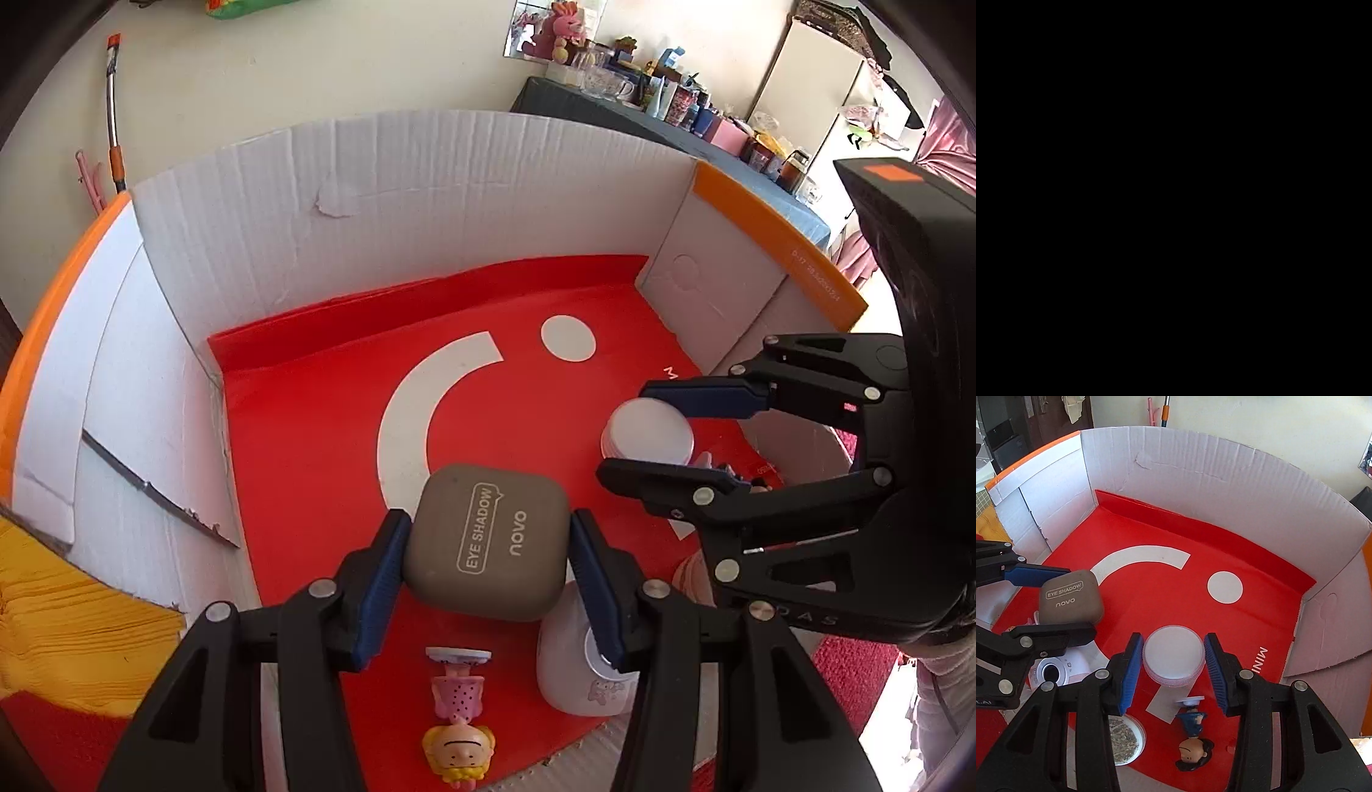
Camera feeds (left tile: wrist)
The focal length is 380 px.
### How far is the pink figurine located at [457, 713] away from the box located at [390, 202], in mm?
186

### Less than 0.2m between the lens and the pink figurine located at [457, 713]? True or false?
True.

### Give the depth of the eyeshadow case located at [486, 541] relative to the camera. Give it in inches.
4.1

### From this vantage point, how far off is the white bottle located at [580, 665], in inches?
3.8

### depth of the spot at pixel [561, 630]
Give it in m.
0.105

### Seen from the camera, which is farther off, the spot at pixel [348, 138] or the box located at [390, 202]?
box located at [390, 202]

